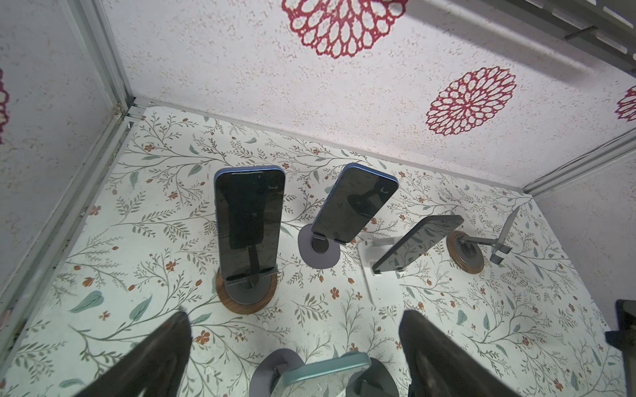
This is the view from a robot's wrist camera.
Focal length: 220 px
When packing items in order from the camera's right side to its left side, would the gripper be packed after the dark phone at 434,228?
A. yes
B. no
A.
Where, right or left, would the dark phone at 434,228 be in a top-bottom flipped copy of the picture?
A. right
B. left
A.
